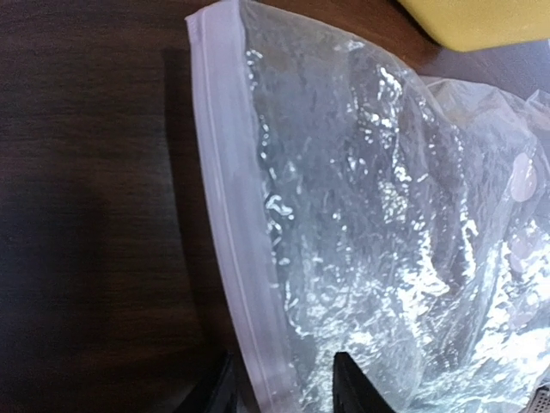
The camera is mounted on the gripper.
[request] How far is pixel <263, 271> from where the picture was taken? Tell me briefly.
[reply] I'd estimate 79 mm.
[request] Guess how far pixel <440, 311> is from the lens. Tell me briefly.
[reply] Roughly 149 mm.
[request] Pixel <105, 114> to pixel <440, 311>, how far? Tell me briefly.
[reply] It's about 190 mm.
[request] Judging from the image, how far is pixel <124, 241> from pixel <426, 212>? Tell me briefly.
[reply] About 135 mm.
